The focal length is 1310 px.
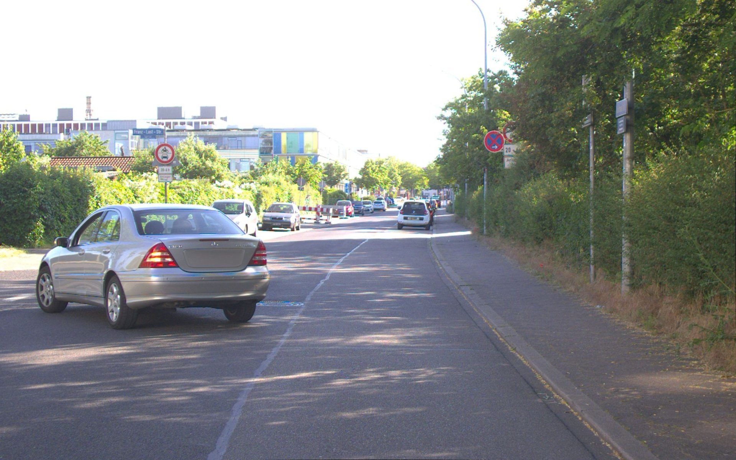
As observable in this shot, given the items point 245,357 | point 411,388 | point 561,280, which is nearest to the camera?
point 411,388

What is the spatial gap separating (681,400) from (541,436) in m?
1.61

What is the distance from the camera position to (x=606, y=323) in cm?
1439

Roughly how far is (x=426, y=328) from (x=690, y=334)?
9.60 ft

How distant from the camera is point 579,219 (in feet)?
71.1

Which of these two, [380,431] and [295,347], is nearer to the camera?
[380,431]

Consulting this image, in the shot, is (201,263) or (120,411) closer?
(120,411)

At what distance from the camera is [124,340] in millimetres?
13215

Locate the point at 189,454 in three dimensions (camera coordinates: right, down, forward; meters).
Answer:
(-1.01, 1.30, 7.52)

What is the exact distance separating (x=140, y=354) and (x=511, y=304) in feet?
20.9

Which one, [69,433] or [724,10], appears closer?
[69,433]

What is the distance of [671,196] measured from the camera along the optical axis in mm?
14013

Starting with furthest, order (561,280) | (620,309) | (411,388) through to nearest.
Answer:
1. (561,280)
2. (620,309)
3. (411,388)

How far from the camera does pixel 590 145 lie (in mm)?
22629

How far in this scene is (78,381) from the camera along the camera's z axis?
1050cm

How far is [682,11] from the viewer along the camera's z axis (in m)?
11.4

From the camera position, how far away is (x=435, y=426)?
8.53 m

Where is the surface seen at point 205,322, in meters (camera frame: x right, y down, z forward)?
(-1.82, 1.09, 14.89)

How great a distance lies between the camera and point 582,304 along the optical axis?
16545 millimetres

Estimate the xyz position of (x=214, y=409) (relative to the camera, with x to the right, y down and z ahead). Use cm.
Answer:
(-106, 128, 921)

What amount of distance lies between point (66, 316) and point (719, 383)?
8745 mm

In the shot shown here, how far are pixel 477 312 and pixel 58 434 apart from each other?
29.0ft

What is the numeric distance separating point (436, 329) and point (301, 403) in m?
5.23
